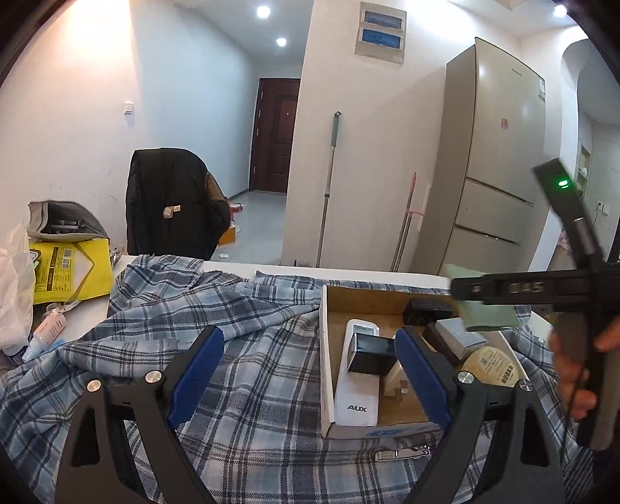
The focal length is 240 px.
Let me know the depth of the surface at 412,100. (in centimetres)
Approximately 116 centimetres.
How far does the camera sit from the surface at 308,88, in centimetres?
Roughly 123 centimetres.
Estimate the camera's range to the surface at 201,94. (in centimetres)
That's 196 centimetres.
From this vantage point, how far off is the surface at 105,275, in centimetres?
28 centimetres.
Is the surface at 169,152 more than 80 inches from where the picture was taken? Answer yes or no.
no
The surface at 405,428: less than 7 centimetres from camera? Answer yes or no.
no
